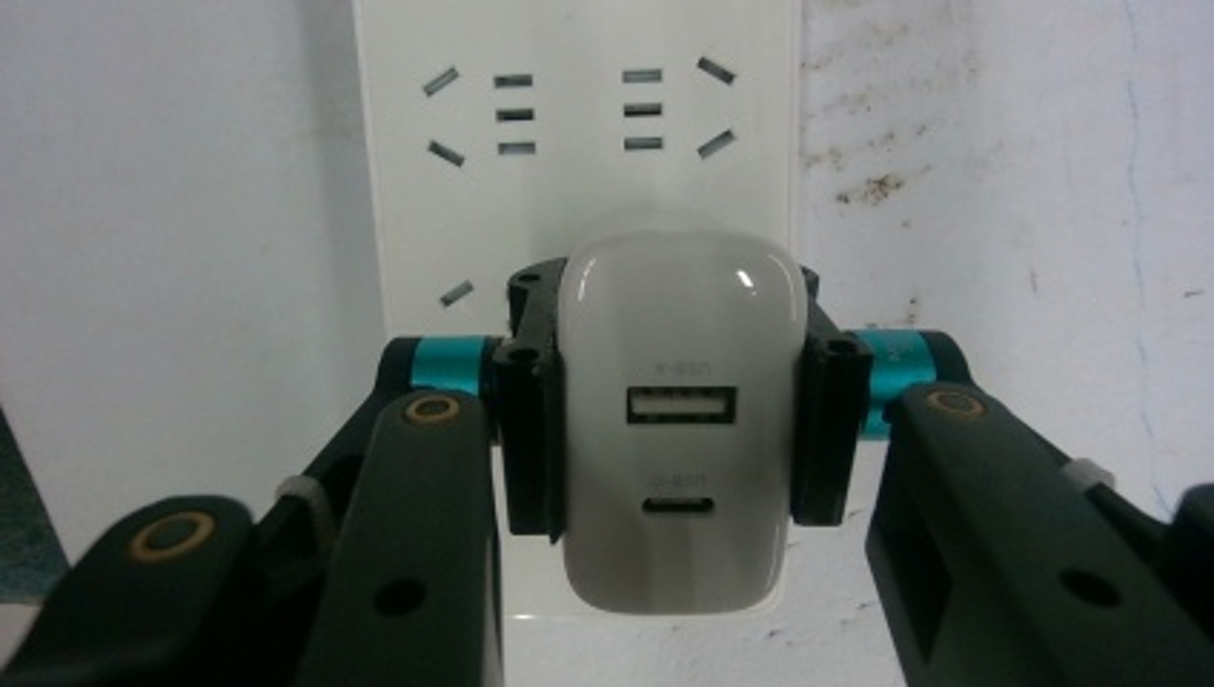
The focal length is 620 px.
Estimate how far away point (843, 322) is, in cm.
15.6
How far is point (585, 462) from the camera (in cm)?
9.4
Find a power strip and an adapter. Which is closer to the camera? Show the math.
Power strip: pixel (568, 113), depth: about 11.6 cm
Adapter: pixel (680, 310), depth: about 8.7 cm
Compare the depths: 8.7 < 11.6
Answer: adapter
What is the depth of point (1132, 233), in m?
0.150
